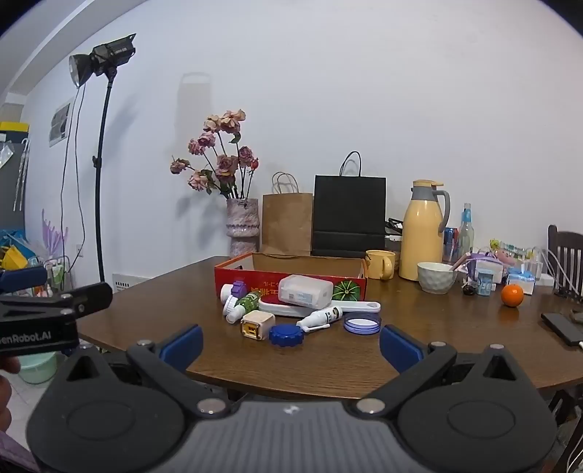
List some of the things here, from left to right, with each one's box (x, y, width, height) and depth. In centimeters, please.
- red cardboard box: [214, 253, 153, 47]; 55.6 cm
- green white bottle: [224, 290, 38, 34]; 50.5 cm
- blue plastic lid: [269, 324, 35, 23]; 39.8 cm
- clear plastic box: [278, 275, 55, 35]; 46.0 cm
- white tube: [296, 306, 47, 24]; 45.0 cm
- black paper bag: [311, 175, 75, 83]; 91.6 cm
- blue plastic lid: [344, 312, 37, 23]; 46.1 cm
- yellow mug: [365, 250, 31, 30]; 78.2 cm
- yellow thermos jug: [399, 180, 51, 101]; 73.5 cm
- white bowl: [418, 262, 39, 32]; 62.7 cm
- green white bottle: [458, 203, 16, 55]; 87.6 cm
- orange fruit: [501, 284, 23, 23]; 50.2 cm

